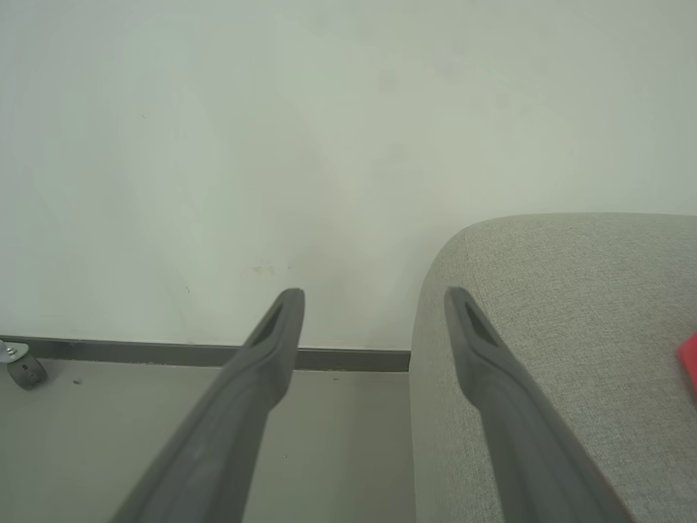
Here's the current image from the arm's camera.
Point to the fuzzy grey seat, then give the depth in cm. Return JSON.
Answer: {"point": [576, 290], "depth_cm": 24}
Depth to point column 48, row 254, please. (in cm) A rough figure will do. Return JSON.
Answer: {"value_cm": 58}
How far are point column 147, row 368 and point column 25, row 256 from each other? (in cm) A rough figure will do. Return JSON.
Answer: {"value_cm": 25}
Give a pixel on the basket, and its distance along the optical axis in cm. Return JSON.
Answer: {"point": null, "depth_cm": null}
